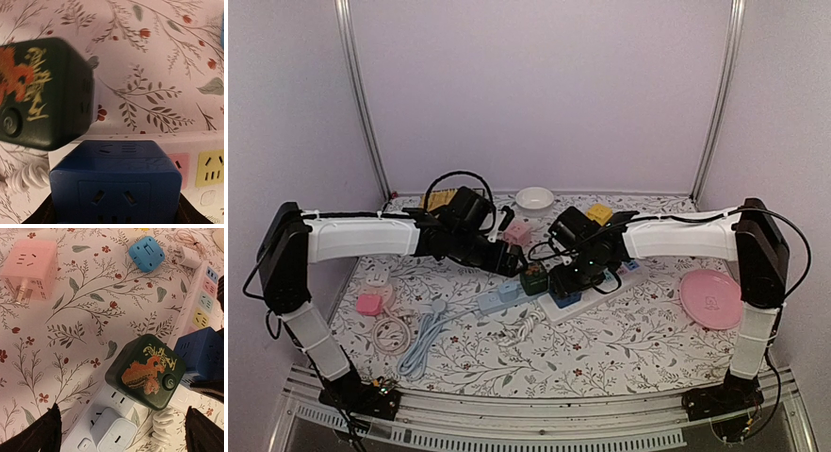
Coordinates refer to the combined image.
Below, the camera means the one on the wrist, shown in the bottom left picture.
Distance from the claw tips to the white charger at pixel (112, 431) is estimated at 4.7 centimetres.
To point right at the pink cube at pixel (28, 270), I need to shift 10.5 centimetres left and 9.3 centimetres up.
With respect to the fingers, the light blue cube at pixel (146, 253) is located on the right.
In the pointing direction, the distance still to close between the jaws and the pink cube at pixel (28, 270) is 9.9 centimetres.
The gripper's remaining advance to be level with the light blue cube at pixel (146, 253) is 21.8 centimetres.
